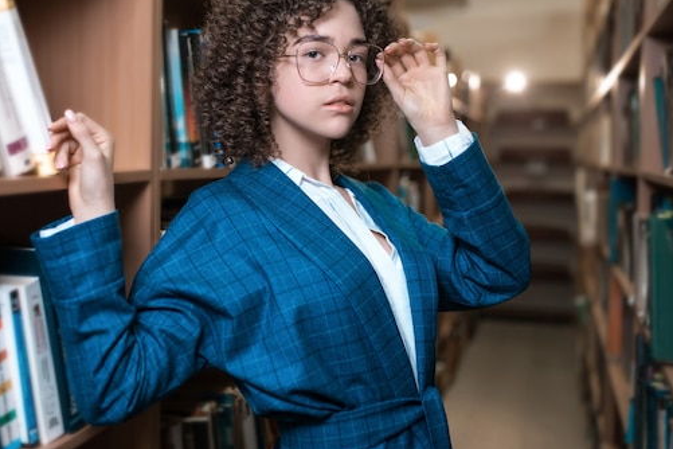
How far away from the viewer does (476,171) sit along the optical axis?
3.44 ft

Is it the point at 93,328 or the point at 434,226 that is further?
the point at 434,226

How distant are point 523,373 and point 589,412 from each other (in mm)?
879

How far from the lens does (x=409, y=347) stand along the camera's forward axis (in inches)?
40.4

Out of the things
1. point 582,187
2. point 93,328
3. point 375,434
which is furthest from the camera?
point 582,187

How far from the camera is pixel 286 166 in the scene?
1.06m

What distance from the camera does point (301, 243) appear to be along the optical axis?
943 mm

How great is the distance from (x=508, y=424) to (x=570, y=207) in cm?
304

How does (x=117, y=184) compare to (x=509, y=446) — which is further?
(x=509, y=446)

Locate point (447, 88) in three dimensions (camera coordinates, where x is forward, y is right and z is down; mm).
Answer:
(1073, 168, -206)

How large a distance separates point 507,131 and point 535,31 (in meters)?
0.87

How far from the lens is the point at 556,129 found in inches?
246

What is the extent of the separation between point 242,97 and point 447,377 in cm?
315

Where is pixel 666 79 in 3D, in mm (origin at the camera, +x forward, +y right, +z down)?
(1624, 745, -326)

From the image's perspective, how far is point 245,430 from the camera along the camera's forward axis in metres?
1.39

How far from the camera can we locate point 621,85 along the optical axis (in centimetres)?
261

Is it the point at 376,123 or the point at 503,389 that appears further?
the point at 503,389

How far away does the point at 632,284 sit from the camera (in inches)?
84.6

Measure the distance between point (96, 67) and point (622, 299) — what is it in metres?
2.04

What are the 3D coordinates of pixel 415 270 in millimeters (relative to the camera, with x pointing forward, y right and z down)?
(1048, 116, 68)

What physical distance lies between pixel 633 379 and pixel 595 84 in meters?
2.20

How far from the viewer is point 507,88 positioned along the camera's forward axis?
6.01 meters

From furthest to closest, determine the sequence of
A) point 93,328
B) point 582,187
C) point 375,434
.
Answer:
point 582,187 → point 375,434 → point 93,328
